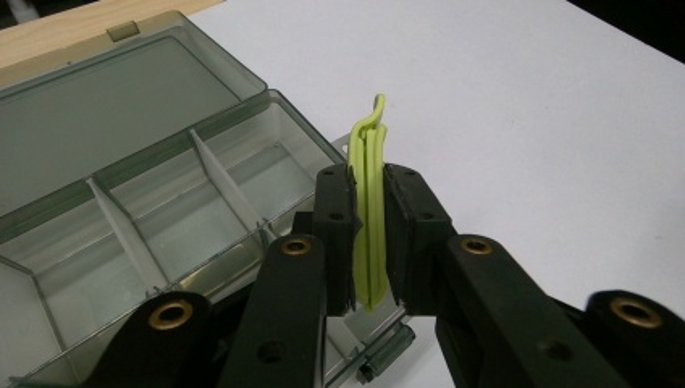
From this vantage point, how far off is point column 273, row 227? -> about 0.148 meters
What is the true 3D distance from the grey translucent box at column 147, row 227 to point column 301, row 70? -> about 0.147 meters
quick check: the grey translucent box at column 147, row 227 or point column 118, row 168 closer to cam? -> point column 118, row 168
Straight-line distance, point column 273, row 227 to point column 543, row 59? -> about 0.268 meters
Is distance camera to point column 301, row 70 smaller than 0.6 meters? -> yes
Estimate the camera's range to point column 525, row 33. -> about 0.303 meters
